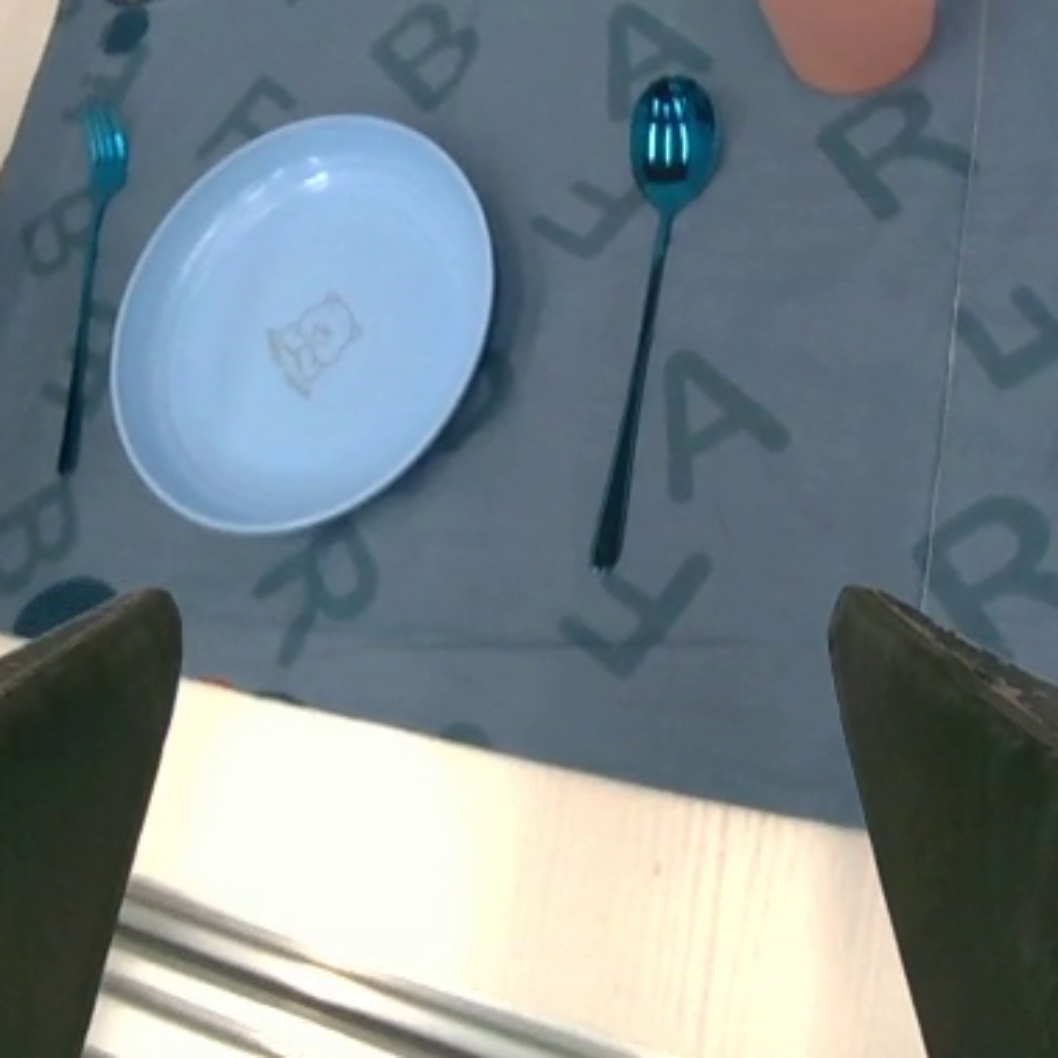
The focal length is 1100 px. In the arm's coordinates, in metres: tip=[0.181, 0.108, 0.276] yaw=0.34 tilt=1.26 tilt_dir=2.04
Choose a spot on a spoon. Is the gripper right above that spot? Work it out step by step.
Spoon: pixel (675, 138)
Where the gripper would land: (789, 772)
Gap right in the image ~ -0.022 m
Gap up in the image ~ 0.247 m
Image right, in the arm's axes = (cos(yaw), sin(yaw)) = (cos(0.34), sin(0.34)) = (0.943, 0.333)
Image up, in the arm's axes = (-sin(yaw), cos(yaw)) = (-0.333, 0.943)
Move = gap right * image right + gap up * image up = -0.022 * (0.943, 0.333) + 0.247 * (-0.333, 0.943) = (-0.103, 0.226) m
Target = tip + move = (0.181, 0.108) + (-0.103, 0.226) = (0.078, 0.334) m
Length of the move = sqrt((-0.103)**2 + 0.226**2) = 0.248 m
Lined up (within 0.02 m)? 0.248 >= 0.02, so no
